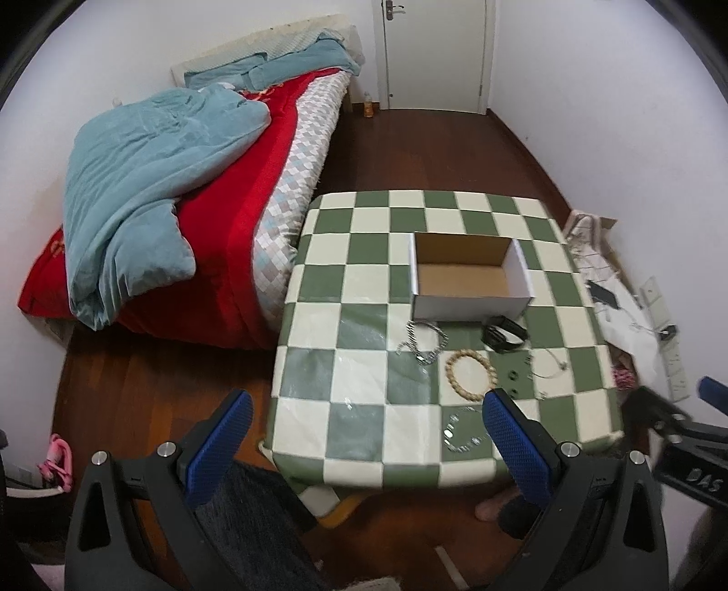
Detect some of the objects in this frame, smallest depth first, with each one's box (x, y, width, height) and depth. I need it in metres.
- black watch: [481, 316, 47, 37]; 0.381 m
- silver chain bracelet: [397, 321, 52, 45]; 0.393 m
- open cardboard box: [410, 233, 124, 89]; 0.461 m
- bed: [18, 69, 333, 279]; 0.496 m

